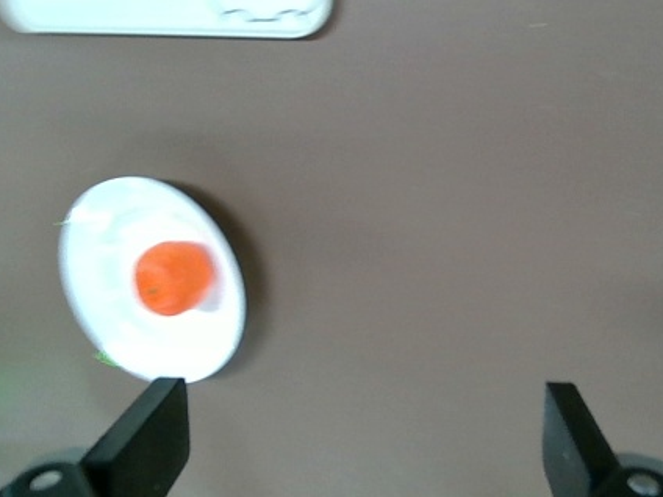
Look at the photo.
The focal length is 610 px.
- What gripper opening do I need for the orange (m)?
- about 0.072 metres
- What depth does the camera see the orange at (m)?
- about 0.576 metres
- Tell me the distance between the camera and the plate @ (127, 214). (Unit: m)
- about 0.629 metres
